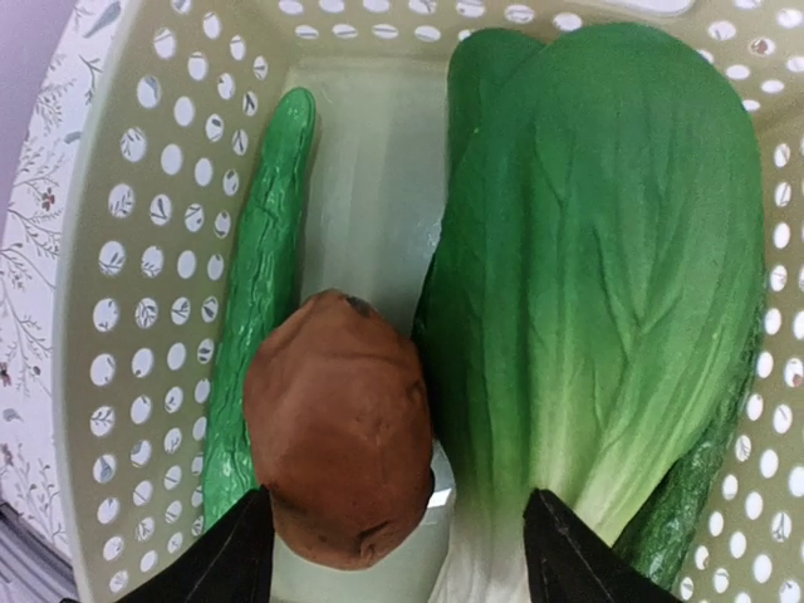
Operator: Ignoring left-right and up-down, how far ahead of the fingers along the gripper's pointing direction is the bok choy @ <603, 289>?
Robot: 1.3 centimeters.
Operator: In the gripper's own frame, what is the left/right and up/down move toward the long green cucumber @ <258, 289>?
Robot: 4.7 centimeters to the left, 3.0 centimeters up.
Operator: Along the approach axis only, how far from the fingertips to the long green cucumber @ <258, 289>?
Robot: 6.1 centimeters.
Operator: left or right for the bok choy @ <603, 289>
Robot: Right.
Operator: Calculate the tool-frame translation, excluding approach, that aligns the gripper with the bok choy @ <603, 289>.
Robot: 4.3 centimeters to the right, 5.3 centimeters up.
